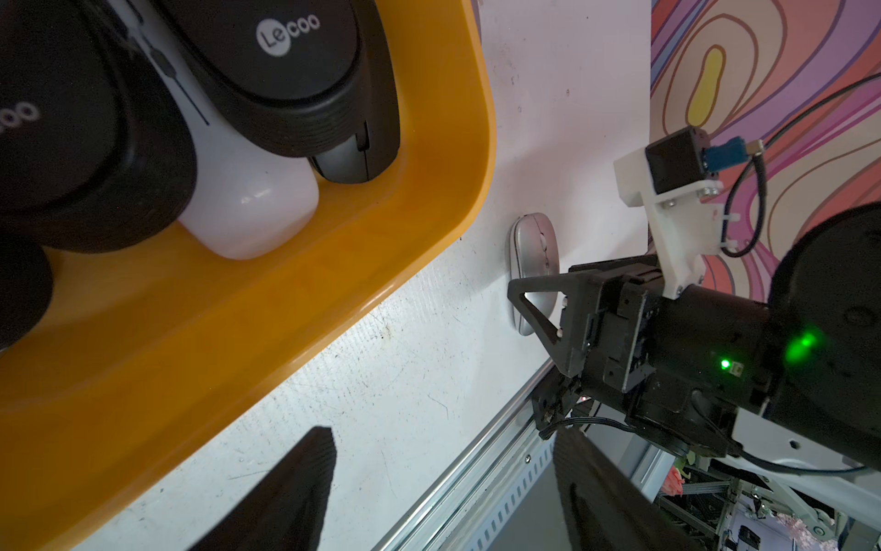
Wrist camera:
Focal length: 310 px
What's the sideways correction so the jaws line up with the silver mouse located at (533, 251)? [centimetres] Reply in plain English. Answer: To line the gripper up with the silver mouse located at (533, 251), it needs to move 8 centimetres to the right.
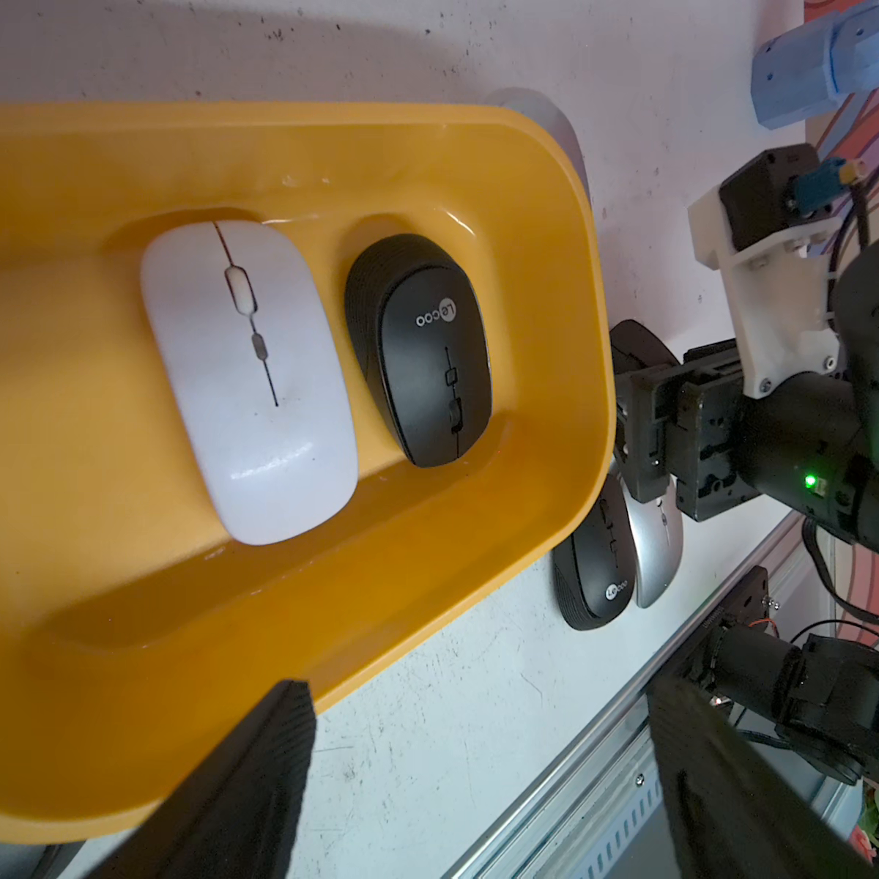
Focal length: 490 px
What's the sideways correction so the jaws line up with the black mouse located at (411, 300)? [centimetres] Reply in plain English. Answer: To line the gripper up with the black mouse located at (411, 300), it needs to move 3 centimetres to the left.
